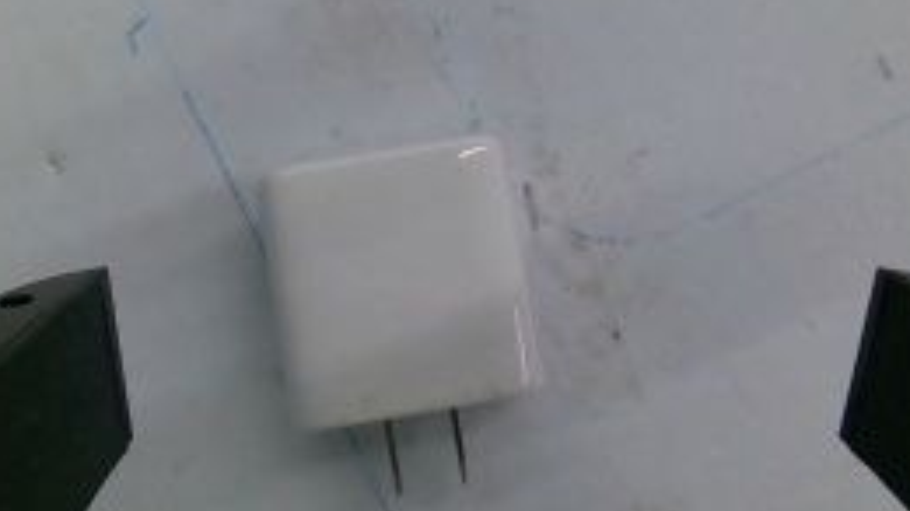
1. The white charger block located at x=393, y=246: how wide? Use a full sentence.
The true width of the white charger block located at x=393, y=246 is 4.6 cm.
